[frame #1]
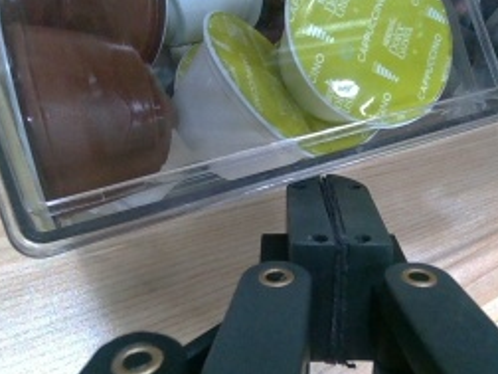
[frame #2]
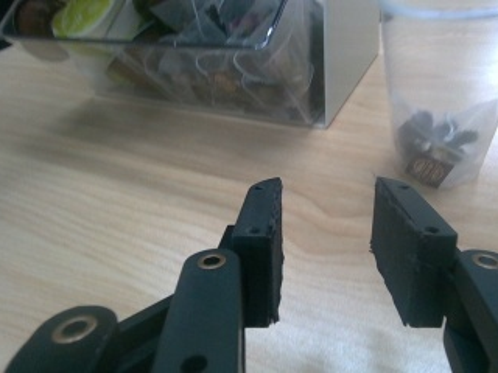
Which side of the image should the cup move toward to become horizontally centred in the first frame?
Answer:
right
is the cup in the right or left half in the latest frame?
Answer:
right
